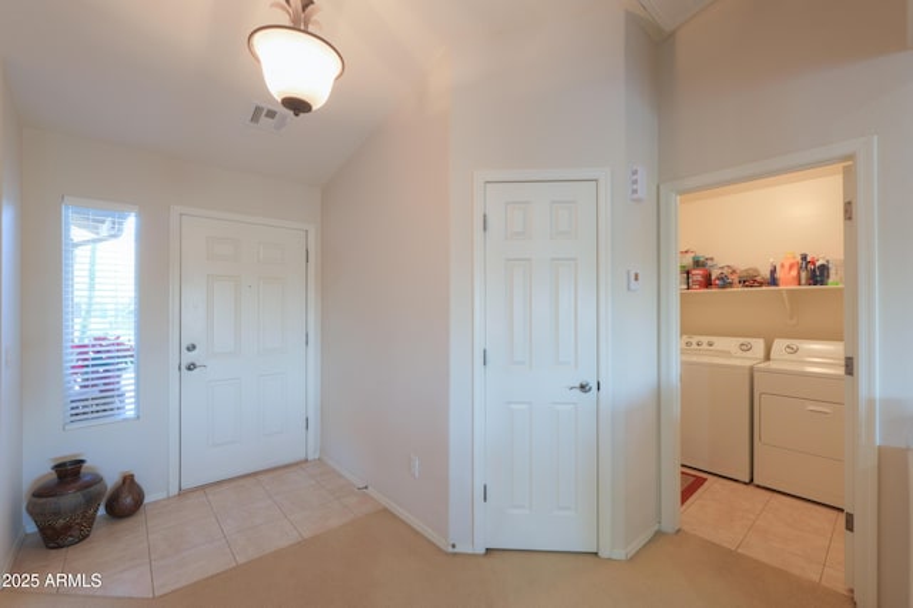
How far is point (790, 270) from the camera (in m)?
2.947
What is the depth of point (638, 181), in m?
2.119
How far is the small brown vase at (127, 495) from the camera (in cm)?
249.8
